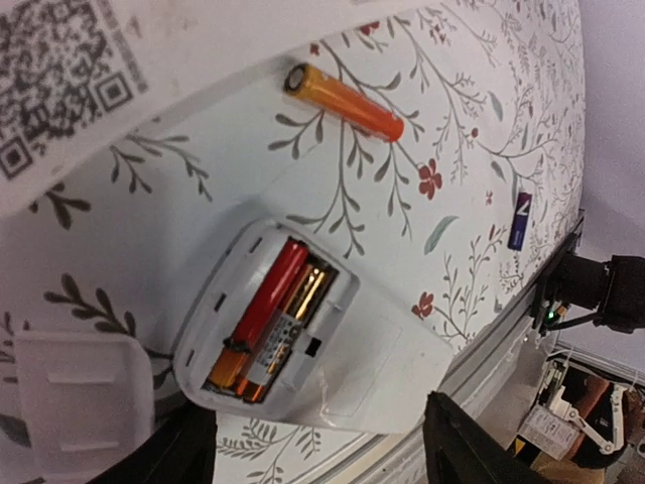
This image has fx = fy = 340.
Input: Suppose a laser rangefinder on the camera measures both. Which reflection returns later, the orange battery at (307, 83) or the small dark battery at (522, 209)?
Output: the small dark battery
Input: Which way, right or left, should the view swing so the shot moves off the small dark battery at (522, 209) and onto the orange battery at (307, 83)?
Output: left
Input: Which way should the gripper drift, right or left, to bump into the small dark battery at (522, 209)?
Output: right
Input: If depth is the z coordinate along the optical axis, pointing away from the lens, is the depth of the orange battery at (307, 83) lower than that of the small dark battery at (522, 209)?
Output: yes
